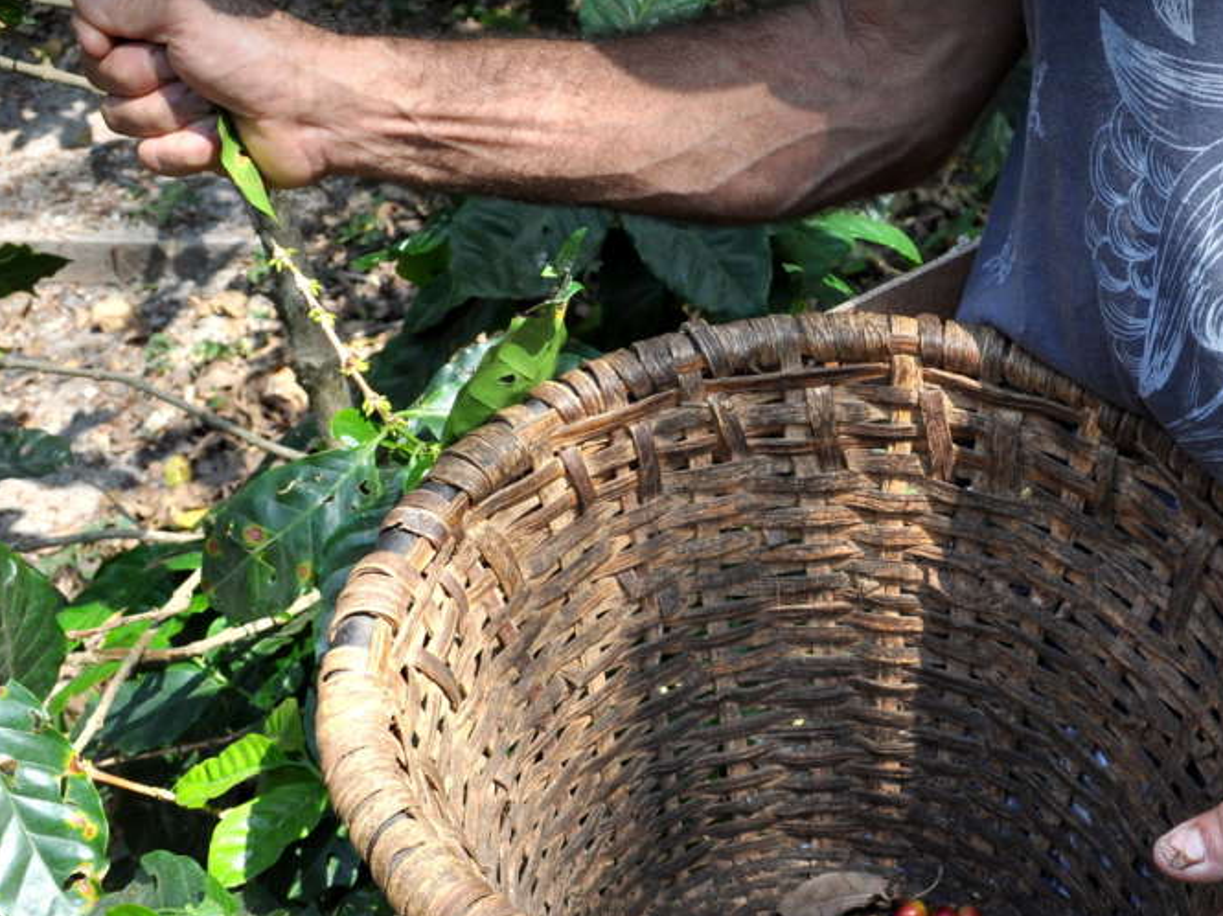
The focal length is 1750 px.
(1) Which is further into the scene, pixel (905,425) or the thin twig seen at (159,396)? Format: JSON
Solution: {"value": "thin twig seen at (159,396)"}
(2) Which is further into the scene, pixel (944,48) or pixel (54,788)? Format: JSON
Solution: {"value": "pixel (944,48)"}
(3) How far would I have to move to get from pixel (54,788) to the thin twig seen at (159,396) in a straight line? In cm, please. Format: JSON
Solution: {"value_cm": 33.1}
(4) what's the real distance pixel (944,48) to pixel (905,425)
In cm, please. Format: JSON
Solution: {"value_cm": 17.0}
(5) What is the distance between the camera and pixel (1073,403)? In cm, please. Format: JSON
Solution: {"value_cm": 72.5}
